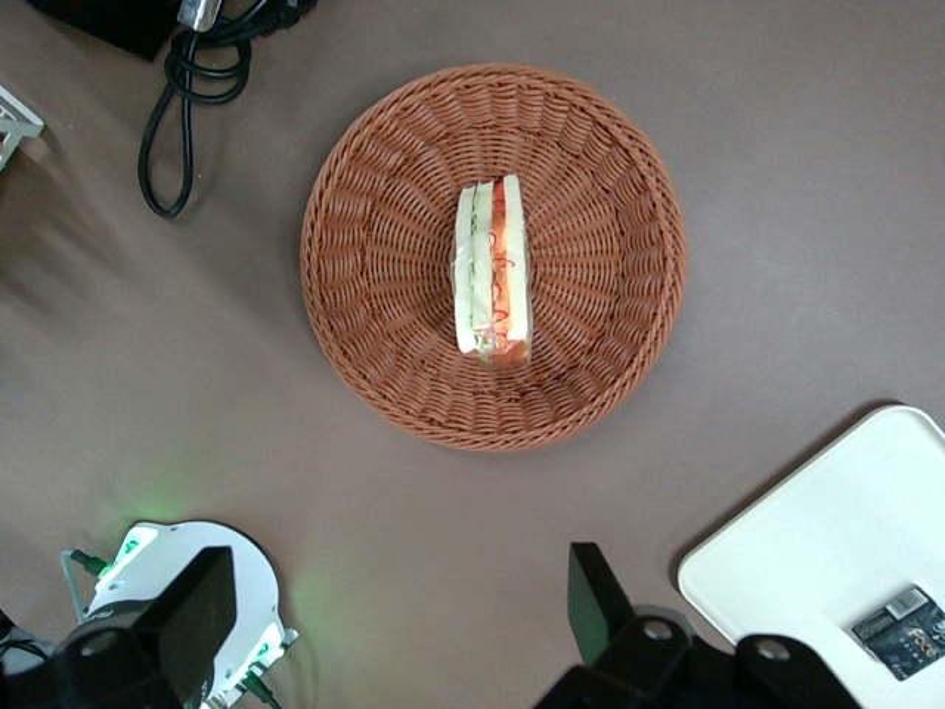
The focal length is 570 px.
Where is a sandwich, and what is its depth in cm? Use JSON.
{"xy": [490, 266], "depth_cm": 40.1}
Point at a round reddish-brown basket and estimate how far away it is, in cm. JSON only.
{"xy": [604, 355], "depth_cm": 47.7}
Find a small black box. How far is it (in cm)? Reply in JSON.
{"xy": [901, 631], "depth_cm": 51.9}
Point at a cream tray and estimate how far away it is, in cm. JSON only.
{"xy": [812, 556], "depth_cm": 53.1}
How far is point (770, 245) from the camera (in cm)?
47.2
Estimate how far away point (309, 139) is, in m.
0.477
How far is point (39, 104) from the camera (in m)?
0.485
